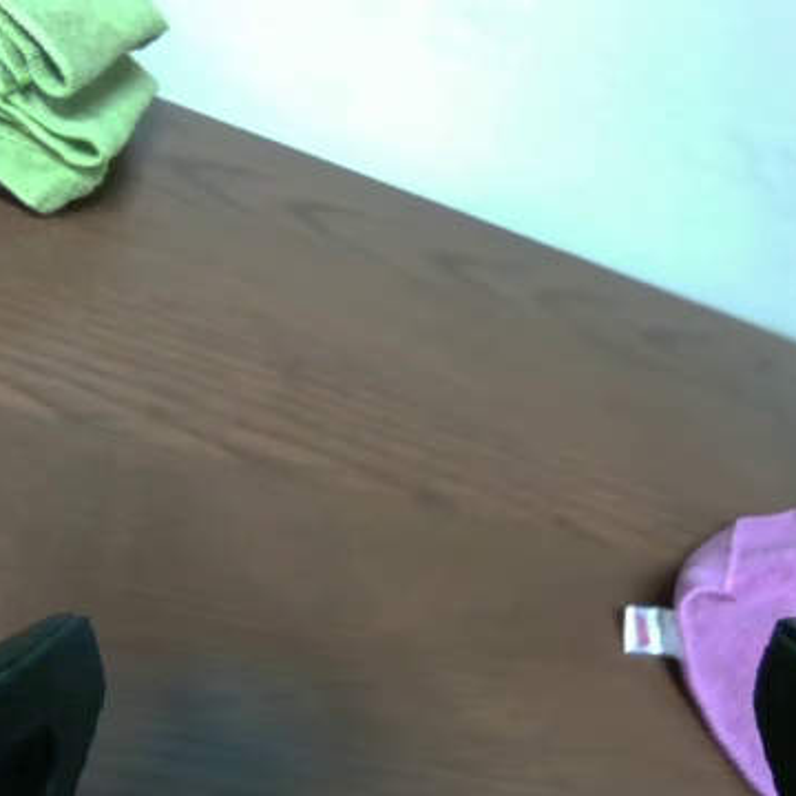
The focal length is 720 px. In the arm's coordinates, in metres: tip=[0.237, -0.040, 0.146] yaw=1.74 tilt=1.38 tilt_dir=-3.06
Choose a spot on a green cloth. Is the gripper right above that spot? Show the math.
Green cloth: at (32, 100)
Spot straight below the gripper: below the image
Gap right in the image ≈ -0.171 m
Gap up in the image ≈ 0.314 m
Image right, in the arm's axes = (cos(yaw), sin(yaw)) = (cos(1.74), sin(1.74)) = (-0.168, 0.986)
Image up, in the arm's axes = (-sin(yaw), cos(yaw)) = (-0.986, -0.168)
Move = gap right · image right + gap up · image up = -0.171 · (-0.168, 0.986) + 0.314 · (-0.986, -0.168) = (-0.281, -0.221) m
Goal = tip + move = (0.237, -0.040) + (-0.281, -0.221) = (-0.044, -0.261) m
Length of the move = √((-0.281)² + (-0.221)²) = 0.357 m
Lined up (within 0.02 m)? 0.357 ≥ 0.02, so no
